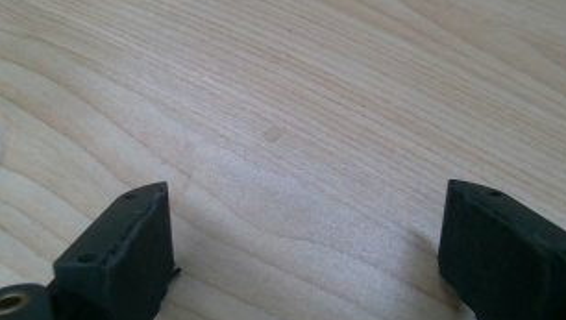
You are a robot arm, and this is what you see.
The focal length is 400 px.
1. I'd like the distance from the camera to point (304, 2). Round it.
6 in.
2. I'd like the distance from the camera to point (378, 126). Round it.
5 in.
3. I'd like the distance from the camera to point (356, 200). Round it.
4 in.
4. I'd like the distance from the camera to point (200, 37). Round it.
6 in.
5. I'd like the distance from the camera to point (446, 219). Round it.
3 in.
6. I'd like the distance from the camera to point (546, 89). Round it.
5 in.
